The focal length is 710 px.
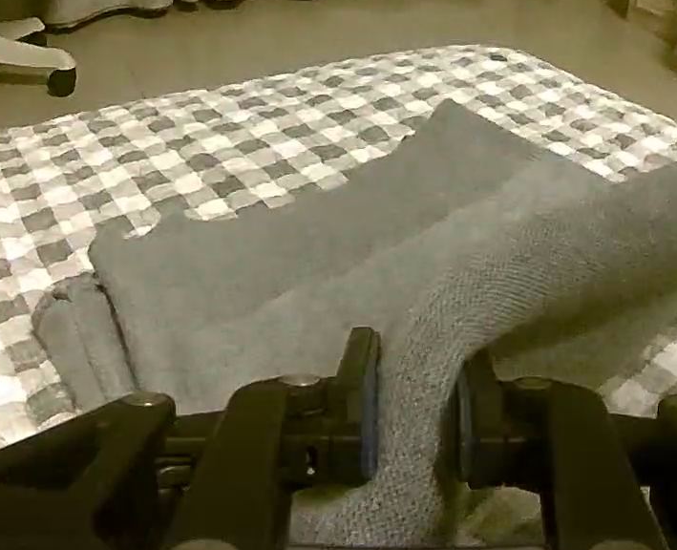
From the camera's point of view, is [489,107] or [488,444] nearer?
[488,444]

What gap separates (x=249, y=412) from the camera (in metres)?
0.10

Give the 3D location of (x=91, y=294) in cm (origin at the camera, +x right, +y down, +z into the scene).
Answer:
(-10.6, 1.0, 29.2)

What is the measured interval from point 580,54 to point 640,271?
6.005ft

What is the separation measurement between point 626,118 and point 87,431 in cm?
48.5

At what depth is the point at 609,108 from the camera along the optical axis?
0.50 meters

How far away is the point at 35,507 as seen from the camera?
0.07 metres

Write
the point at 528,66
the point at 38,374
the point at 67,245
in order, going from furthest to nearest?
the point at 528,66 → the point at 67,245 → the point at 38,374

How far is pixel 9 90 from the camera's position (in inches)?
57.86

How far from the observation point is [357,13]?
1.99 m

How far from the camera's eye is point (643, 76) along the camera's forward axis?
5.539ft

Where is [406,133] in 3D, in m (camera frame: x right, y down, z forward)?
(0.044, -0.092, 0.458)

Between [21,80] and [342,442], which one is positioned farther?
[21,80]

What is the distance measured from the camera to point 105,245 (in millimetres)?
312

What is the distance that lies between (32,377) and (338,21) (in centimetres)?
183.4

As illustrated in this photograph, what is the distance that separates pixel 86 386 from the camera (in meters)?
0.27

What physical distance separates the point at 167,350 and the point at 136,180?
174 millimetres

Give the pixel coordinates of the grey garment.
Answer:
(366, 236)
